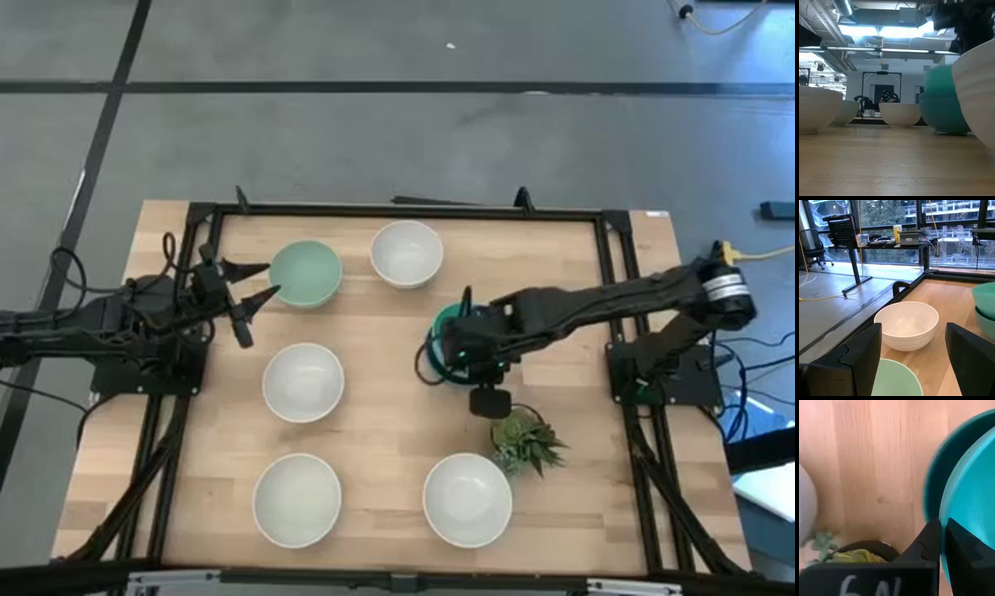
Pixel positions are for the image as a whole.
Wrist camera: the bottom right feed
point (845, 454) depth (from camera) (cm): 26.4
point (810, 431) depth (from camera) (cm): 27.2
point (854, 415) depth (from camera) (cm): 25.6
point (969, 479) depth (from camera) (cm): 11.6
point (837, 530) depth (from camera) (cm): 27.5
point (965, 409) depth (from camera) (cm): 22.2
